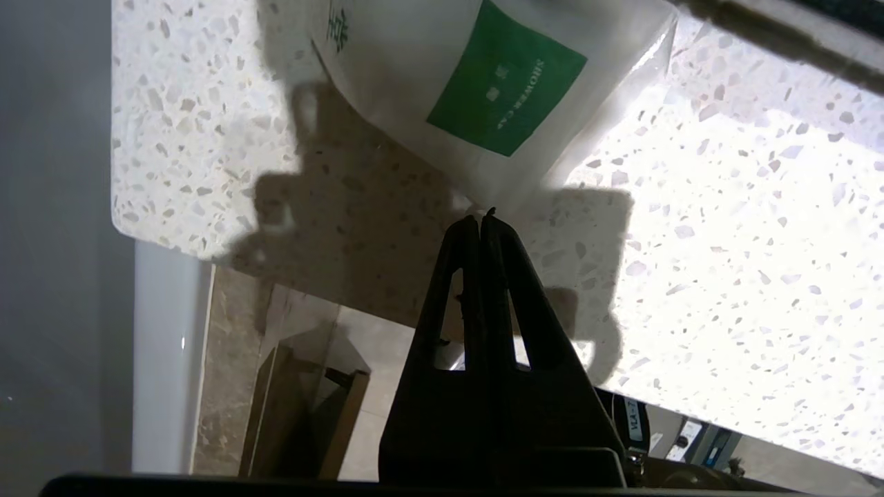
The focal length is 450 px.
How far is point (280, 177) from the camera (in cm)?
13.8
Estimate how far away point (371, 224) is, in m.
0.143
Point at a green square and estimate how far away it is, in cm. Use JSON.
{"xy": [516, 71], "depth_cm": 9.6}
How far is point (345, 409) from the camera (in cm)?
119.2
